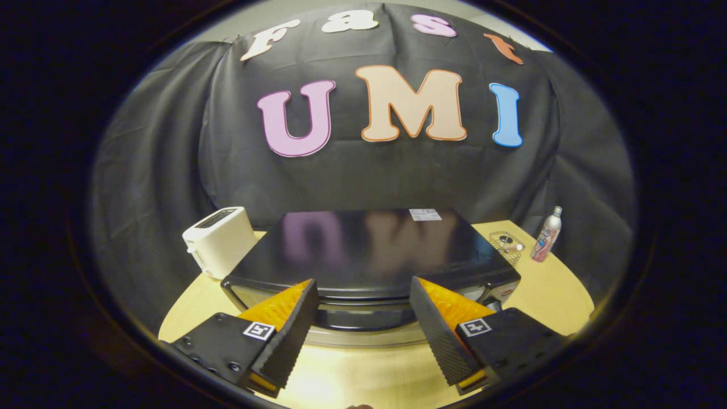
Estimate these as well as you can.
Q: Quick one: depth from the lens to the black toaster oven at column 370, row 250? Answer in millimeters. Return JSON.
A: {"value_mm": 216}
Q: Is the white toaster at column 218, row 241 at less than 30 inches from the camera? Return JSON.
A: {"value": true}
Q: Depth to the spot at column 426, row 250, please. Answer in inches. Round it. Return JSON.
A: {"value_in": 8}
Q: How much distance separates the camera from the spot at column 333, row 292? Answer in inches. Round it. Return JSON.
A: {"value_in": 6}
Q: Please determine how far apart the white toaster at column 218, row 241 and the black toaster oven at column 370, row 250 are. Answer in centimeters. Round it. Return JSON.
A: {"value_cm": 40}
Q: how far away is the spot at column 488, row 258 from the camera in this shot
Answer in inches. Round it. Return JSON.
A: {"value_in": 7}
